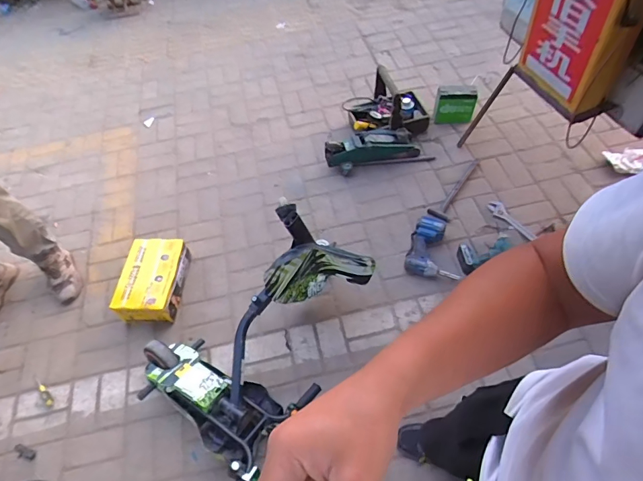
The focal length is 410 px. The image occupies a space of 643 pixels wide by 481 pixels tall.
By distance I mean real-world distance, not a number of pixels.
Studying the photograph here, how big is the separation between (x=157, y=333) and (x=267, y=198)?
0.720m

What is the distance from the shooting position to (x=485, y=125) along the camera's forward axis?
1.888 meters

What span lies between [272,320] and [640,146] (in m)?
1.710

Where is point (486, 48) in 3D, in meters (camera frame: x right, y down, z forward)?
(0.874, -1.016, 2.180)

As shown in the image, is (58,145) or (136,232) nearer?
(136,232)

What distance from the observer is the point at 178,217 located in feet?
5.840

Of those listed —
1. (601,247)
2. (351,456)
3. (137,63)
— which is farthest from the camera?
(137,63)

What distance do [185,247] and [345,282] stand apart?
0.658m

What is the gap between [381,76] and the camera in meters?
1.759

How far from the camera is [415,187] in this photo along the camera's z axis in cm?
176.5

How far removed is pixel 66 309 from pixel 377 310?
1.208 metres

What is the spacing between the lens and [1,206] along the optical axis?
134.8 cm

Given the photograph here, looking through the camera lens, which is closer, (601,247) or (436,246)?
(601,247)

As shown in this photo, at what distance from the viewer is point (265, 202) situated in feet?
6.014

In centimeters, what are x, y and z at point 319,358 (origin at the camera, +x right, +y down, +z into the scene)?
(-0.8, 40.9, 142.6)

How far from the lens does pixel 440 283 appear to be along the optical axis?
153.4 cm

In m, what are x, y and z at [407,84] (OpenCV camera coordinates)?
(0.442, -0.797, 2.109)

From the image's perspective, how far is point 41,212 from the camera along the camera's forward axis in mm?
1874

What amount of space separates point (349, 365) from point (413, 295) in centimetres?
34.7

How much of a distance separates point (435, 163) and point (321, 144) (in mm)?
528

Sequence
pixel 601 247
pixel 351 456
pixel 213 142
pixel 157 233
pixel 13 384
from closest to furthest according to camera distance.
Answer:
1. pixel 351 456
2. pixel 601 247
3. pixel 13 384
4. pixel 157 233
5. pixel 213 142

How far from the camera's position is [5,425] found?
54.36 inches

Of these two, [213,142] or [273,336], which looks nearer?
[273,336]
